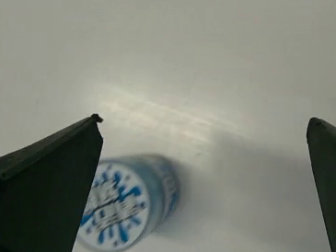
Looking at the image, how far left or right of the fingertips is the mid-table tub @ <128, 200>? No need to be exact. Left by 5 centimetres
